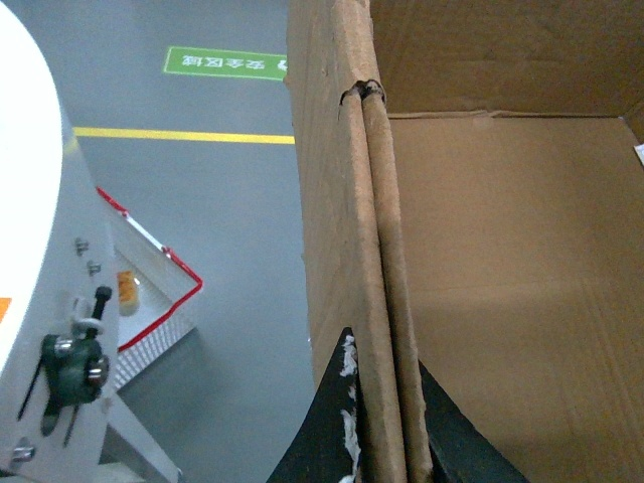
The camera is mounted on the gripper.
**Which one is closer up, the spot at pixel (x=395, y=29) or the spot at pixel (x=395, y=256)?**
spot at pixel (x=395, y=256)

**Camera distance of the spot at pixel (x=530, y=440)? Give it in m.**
0.241

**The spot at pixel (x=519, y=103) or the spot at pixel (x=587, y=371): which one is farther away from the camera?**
spot at pixel (x=519, y=103)

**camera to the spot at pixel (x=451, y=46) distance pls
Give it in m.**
0.278

